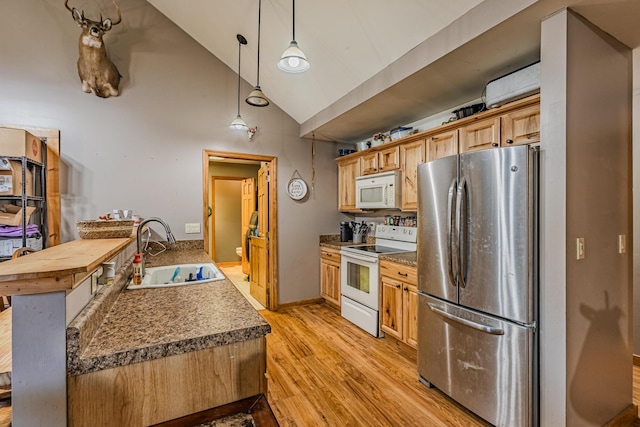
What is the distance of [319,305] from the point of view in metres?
4.22

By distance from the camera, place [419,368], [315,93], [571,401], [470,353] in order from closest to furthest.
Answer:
1. [571,401]
2. [470,353]
3. [419,368]
4. [315,93]

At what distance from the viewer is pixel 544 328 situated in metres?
1.66

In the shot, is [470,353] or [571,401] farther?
[470,353]

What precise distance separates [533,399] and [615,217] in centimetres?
120

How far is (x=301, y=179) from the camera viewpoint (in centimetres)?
415

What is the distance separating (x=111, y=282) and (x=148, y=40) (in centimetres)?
300

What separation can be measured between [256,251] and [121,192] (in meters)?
1.92

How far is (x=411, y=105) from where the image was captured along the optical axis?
2943 mm

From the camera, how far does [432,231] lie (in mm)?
2191

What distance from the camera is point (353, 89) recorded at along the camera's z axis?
297 centimetres

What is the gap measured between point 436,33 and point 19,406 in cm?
262

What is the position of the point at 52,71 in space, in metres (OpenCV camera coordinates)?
(-2.52, -1.34, 2.89)

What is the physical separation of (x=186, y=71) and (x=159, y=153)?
984 millimetres

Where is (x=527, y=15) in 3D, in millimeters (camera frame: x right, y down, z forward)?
(1096, -1045, 1619)

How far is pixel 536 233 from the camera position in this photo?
167 centimetres

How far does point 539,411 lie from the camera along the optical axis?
1.69 metres

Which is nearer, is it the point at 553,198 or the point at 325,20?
the point at 553,198

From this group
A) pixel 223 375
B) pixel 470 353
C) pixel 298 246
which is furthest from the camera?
pixel 298 246

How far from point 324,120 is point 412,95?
3.71 ft

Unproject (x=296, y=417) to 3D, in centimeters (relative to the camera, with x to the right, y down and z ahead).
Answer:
(-15, 133, 200)

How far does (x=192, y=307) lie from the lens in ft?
4.57

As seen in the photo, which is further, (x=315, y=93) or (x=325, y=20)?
(x=315, y=93)
